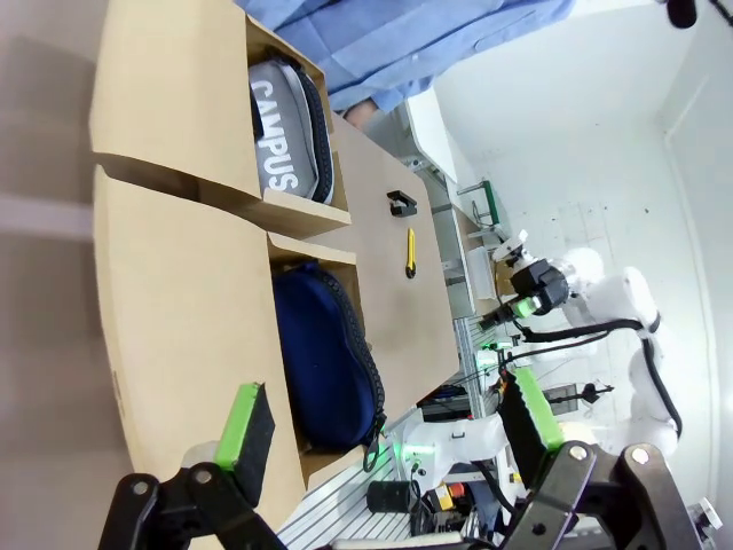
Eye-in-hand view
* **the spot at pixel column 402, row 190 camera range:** 104 cm.
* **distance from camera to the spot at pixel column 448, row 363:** 110 cm.
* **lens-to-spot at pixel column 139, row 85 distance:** 24 cm.
